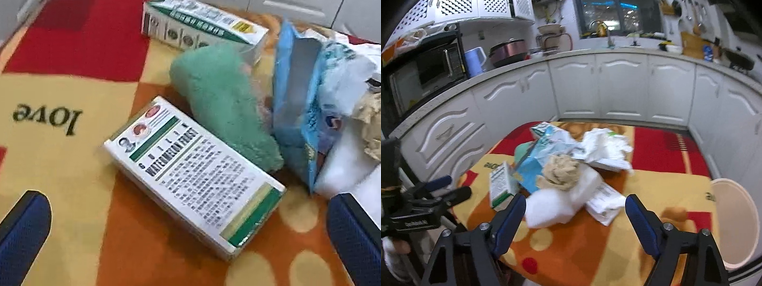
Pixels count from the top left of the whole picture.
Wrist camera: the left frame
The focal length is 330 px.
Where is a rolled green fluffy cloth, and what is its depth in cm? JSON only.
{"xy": [226, 100], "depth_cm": 21.9}
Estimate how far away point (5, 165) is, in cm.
19.7
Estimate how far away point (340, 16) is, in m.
1.48
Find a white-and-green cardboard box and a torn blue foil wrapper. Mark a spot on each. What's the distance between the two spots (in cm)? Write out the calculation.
White-and-green cardboard box: at (196, 177), depth ~ 18.3 cm
Torn blue foil wrapper: at (301, 100), depth ~ 19.2 cm
Offset in the image plane ~ 7.8 cm
Depth offset = 19.2 - 18.3 = 0.9 cm
Total distance = sqrt(offset in the image plane**2 + depth offset**2) = sqrt(7.8**2 + 0.9**2) = 7.9 cm
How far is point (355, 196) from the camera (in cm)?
17.0
